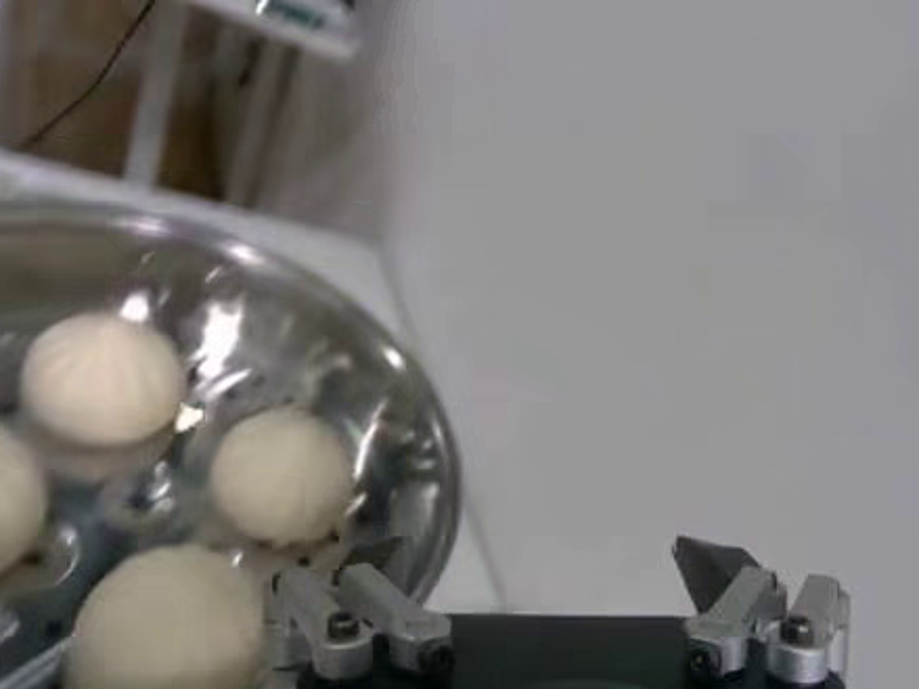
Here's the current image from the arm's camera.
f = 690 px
How wide is the baozi from the gripper's point of view, in millimetres?
About 73 mm, judging by the image.
What depth would a depth sensor at the camera report for the baozi, in millimetres?
Its depth is about 353 mm.
